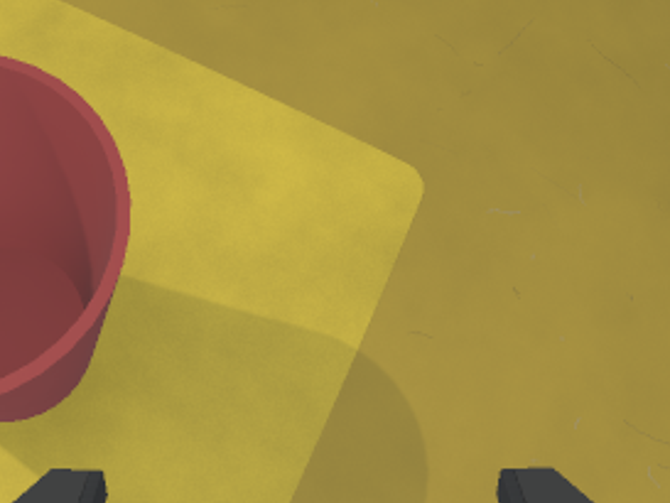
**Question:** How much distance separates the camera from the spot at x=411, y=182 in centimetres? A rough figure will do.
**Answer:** about 29 cm

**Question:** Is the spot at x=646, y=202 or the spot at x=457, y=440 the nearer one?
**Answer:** the spot at x=457, y=440

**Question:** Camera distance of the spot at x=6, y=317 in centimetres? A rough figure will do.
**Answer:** about 23 cm

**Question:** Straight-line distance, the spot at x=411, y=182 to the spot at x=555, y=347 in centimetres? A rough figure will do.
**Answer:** about 8 cm

